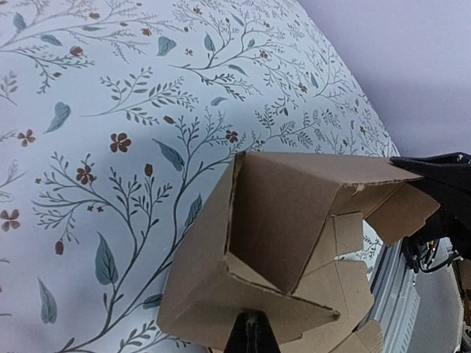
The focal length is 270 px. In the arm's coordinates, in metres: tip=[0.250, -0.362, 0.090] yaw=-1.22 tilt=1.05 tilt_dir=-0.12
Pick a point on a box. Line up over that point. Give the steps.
Box: at (282, 213)
Where the gripper would land: (224, 322)
Gap right in the image ≈ 0.000 m
Gap up in the image ≈ 0.040 m
Image right, in the arm's axes = (cos(yaw), sin(yaw)) = (cos(-1.22), sin(-1.22)) = (0.344, -0.939)
Image up, in the arm's axes = (-sin(yaw), cos(yaw)) = (0.939, 0.344)
Move = gap right · image right + gap up · image up = 0.000 · (0.344, -0.939) + 0.040 · (0.939, 0.344) = (0.038, 0.014) m
New position = tip + move = (0.250, -0.362) + (0.038, 0.014) = (0.288, -0.348) m
Distance to move = √(0.038² + 0.014²) = 0.040 m
Lined up before moving (within 0.02 m)? 0.040 ≥ 0.02, so no
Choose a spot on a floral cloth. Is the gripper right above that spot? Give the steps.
Floral cloth: at (131, 99)
Where the gripper would land: (224, 322)
Gap right in the image ≈ -0.053 m
Gap up in the image ≈ 0.152 m
Image right, in the arm's axes = (cos(yaw), sin(yaw)) = (cos(-1.22), sin(-1.22)) = (0.344, -0.939)
Image up, in the arm's axes = (-sin(yaw), cos(yaw)) = (0.939, 0.344)
Move = gap right · image right + gap up · image up = -0.053 · (0.344, -0.939) + 0.152 · (0.939, 0.344) = (0.124, 0.102) m
New position = tip + move = (0.250, -0.362) + (0.124, 0.102) = (0.374, -0.260) m
Distance to move = √(0.124² + 0.102²) = 0.161 m
Lined up (within 0.02 m)? 0.161 ≥ 0.02, so no
